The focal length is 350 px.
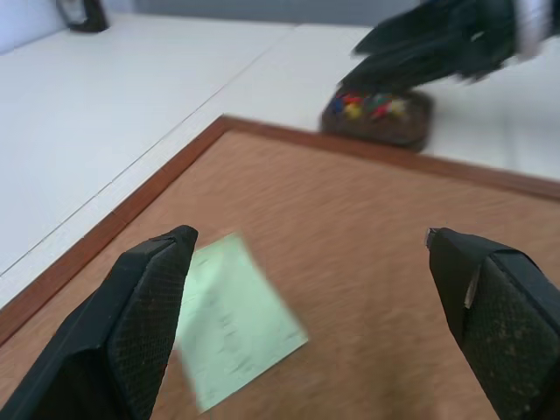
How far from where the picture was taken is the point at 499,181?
21.9 cm

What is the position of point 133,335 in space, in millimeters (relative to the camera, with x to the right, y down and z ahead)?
(-27, 23, 63)

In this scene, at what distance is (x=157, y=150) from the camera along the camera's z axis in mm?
295

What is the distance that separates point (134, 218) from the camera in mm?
224

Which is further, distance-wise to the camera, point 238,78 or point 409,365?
point 238,78

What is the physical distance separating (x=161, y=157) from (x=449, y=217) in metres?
0.224

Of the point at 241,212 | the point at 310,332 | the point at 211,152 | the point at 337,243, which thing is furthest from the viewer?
the point at 211,152

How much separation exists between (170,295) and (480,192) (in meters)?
0.206

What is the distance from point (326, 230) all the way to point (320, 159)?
7.1cm

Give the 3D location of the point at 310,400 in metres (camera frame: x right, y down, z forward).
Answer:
(0.013, 0.075, 0.137)

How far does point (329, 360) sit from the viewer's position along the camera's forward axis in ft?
0.485

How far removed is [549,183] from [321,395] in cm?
19.5

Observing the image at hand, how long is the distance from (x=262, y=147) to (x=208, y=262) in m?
0.115

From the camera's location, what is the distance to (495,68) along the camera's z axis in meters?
0.227

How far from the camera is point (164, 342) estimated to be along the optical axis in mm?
79

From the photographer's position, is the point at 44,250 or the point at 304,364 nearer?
the point at 304,364

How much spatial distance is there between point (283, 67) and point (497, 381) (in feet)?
1.309

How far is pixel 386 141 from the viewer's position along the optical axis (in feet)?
0.855

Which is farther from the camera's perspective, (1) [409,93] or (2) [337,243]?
(1) [409,93]

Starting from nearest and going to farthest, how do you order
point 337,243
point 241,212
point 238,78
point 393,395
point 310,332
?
point 393,395, point 310,332, point 337,243, point 241,212, point 238,78

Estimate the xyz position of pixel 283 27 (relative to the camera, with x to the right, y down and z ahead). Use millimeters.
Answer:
(7, -290, 525)

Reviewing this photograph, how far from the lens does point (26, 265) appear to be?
213mm

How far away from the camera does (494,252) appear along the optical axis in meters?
0.074
